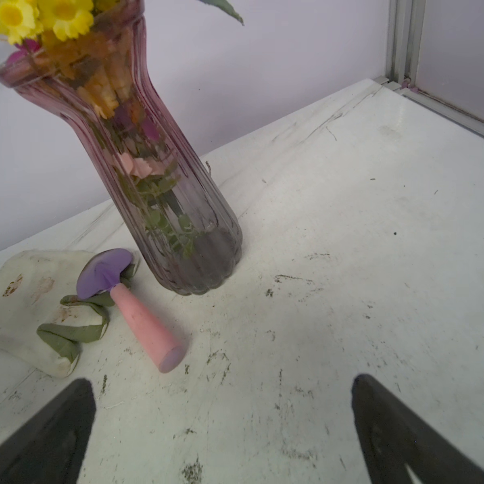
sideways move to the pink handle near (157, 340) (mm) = left by 50
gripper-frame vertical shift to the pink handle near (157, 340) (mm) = down by 93
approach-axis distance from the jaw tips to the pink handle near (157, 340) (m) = 0.108
